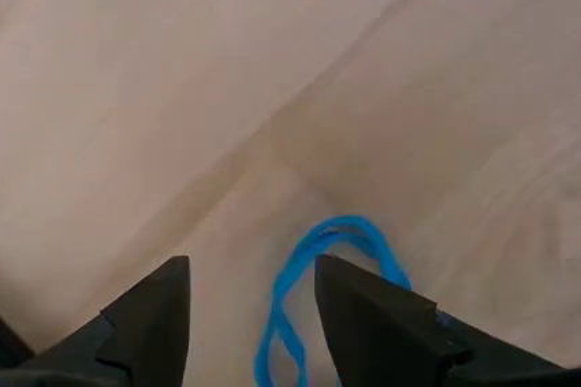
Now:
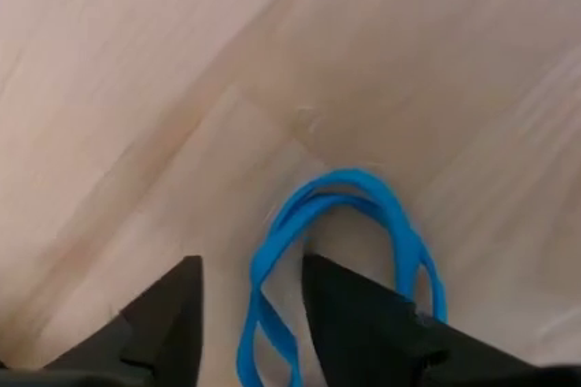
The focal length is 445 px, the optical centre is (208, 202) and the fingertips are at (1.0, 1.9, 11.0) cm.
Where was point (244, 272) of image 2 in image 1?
[267, 293]
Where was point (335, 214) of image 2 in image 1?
[340, 249]
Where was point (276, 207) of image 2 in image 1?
[295, 242]
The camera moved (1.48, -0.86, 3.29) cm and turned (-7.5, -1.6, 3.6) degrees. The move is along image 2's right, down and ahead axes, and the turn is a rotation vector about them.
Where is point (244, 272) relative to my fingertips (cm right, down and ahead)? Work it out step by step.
In image 1: (267, 293)
Lens distortion: small
Corrected for the turn = (267, 293) rotated by (7.5, 1.6, -3.6) degrees = (282, 230)
Shift in y = 230 - 272 = -42 px
Pixels from centre = 230 - 202 = 28 px
Depth = (focal length × move down - pixels from centre × move ahead) / shift = (445 × (-0.86) - 28 × 3.29) / (-42) = (-382.7 - 92.12) / (-42) = -474.82 / (-42) = 11.3 cm
Right of the camera = (x - centre x) × depth / focal length = (244 - 208) × 11.3 / 445 = 0.9 cm
Down from the camera = (y - centre y) × depth / focal length = (272 - 202) × 11.3 / 445 = 1.8 cm
From the fingertips = (right, down, depth) - fingertips = (0.9, 1.8, 11.3) - (1.0, 1.9, 11.0) = (-0.1, -0.1, 0.3) cm
Is that point where the fingertips would close? yes
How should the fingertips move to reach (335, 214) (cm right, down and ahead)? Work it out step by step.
In image 1: (340, 249)
Lens distortion: small
Corrected for the turn = (340, 249) rotated by (7.5, 1.6, -3.6) degrees = (354, 182)
Shift in y = 182 - 214 = -32 px
Pixels from centre = 182 - 202 = -20 px
Depth = (focal length × move down - pixels from centre × move ahead) / shift = (445 × (-0.86) - (-20) × 3.29) / (-32) = (-382.7 - (-65.8)) / (-32) = -316.9 / (-32) = 9.9 cm
Right of the camera = (x - centre x) × depth / focal length = (335 - 208) × 9.9 / 445 = 2.8 cm
Down from the camera = (y - centre y) × depth / focal length = (214 - 202) × 9.9 / 445 = 0.3 cm
From the fingertips = (right, down, depth) - fingertips = (2.8, 0.3, 9.9) - (1.0, 1.9, 11.0) = (1.8, -1.6, -1.1) cm
Is that point where the fingertips would close? no
